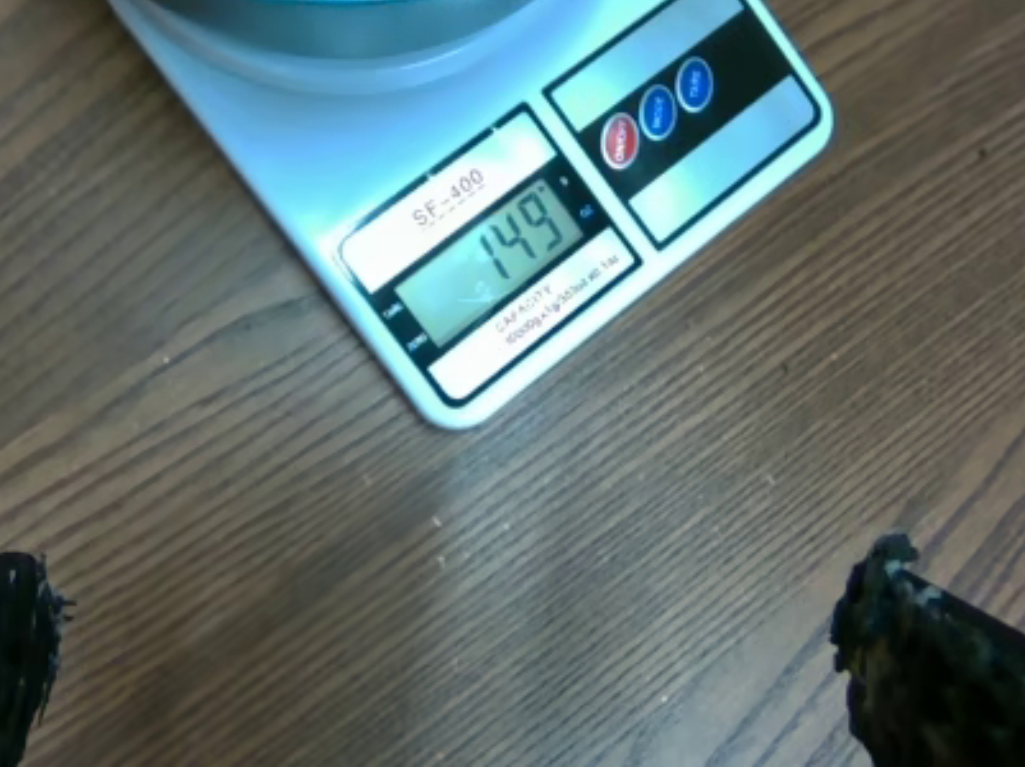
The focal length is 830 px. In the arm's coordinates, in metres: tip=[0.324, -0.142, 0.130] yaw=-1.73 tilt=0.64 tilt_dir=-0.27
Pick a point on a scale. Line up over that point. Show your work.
Scale: pixel (520, 231)
Going straight down, the gripper lands at: (415, 517)
Error right in the image ≈ 0.026 m
Error up in the image ≈ 0.077 m
Image right, in the arm's axes = (cos(yaw), sin(yaw)) = (cos(-1.73), sin(-1.73)) = (-0.159, -0.987)
Image up, in the arm's axes = (-sin(yaw), cos(yaw)) = (0.987, -0.159)
Move = error right · image right + error up · image up = 0.026 · (-0.159, -0.987) + 0.077 · (0.987, -0.159) = (0.072, -0.038) m
Target = tip + move = (0.324, -0.142) + (0.072, -0.038) = (0.396, -0.180) m
Distance to move = √(0.072² + (-0.038)²) = 0.081 m
Lined up already (within 0.02 m)? 0.081 ≥ 0.02, so no
